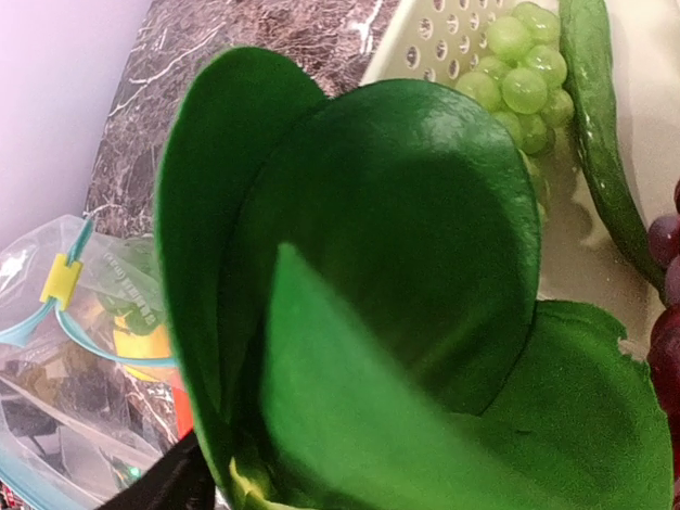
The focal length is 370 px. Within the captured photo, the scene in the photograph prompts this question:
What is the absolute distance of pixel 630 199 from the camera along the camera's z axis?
0.120 metres

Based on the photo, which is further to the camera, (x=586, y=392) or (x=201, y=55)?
(x=201, y=55)

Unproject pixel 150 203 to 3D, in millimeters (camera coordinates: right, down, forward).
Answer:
(-199, -54, 354)

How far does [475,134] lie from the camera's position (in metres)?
0.099

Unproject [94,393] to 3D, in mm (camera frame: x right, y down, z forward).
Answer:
(-298, 169, 364)

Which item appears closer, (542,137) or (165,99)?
(542,137)

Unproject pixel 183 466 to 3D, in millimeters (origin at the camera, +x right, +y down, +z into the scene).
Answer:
(-34, 46, 67)

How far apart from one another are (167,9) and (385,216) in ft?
1.844

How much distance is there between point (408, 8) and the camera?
0.115 m

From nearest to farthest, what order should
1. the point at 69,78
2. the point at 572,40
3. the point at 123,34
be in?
1. the point at 572,40
2. the point at 69,78
3. the point at 123,34

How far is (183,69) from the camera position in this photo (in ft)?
1.186

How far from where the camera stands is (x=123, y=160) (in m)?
0.418

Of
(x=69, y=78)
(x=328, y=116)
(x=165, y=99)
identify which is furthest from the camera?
(x=69, y=78)

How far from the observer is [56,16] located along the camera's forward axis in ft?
1.314

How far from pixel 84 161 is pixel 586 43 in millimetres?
649

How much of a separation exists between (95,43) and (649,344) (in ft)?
2.515

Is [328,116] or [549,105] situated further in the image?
[549,105]

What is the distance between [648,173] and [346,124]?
14.4cm

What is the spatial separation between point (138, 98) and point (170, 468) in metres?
0.503

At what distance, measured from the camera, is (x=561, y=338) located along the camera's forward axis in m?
0.126

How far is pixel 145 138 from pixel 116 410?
324mm

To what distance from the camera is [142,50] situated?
455 mm

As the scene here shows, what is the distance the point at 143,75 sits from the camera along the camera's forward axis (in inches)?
16.91
